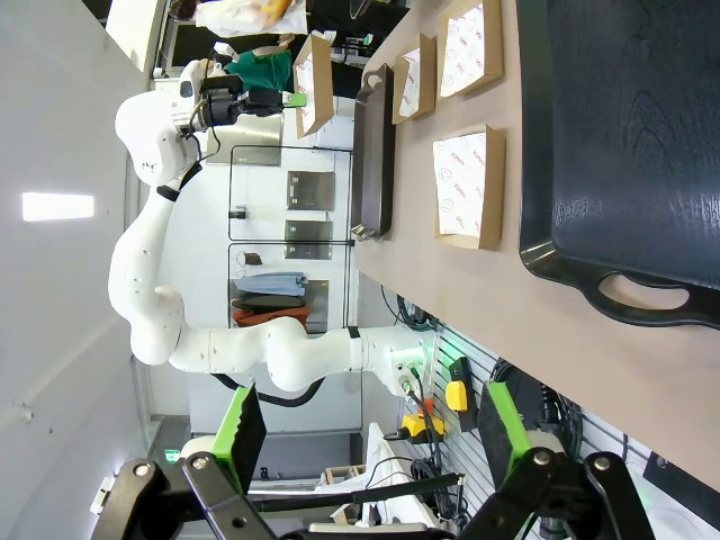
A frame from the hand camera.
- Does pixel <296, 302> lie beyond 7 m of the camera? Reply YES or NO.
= NO
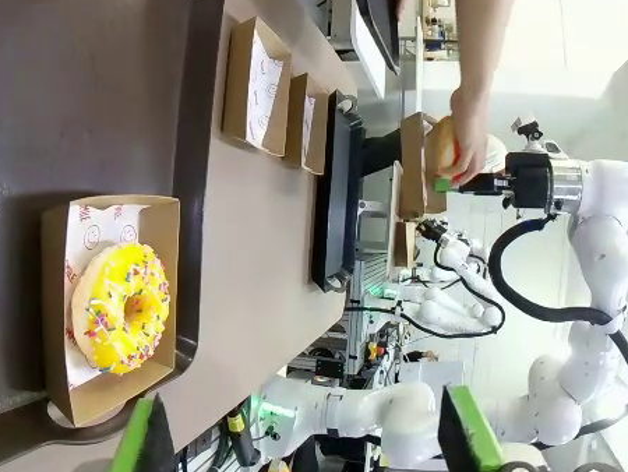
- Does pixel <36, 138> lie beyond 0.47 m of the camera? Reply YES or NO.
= NO
